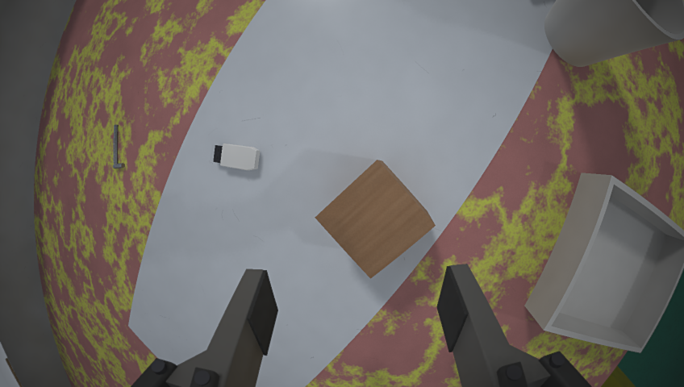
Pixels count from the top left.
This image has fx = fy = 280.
the cup left-right offset from the jaws: Right 5.8 inches
the cup above/below tool axis (wrist cam): Up 4.7 inches
tool tip to the plug along axis: 4.7 inches
move to the hex key in tool frame: Left 10.6 inches, up 0.6 inches, forward 6.2 inches
EE vertical move in image to aim at the tray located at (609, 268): Down
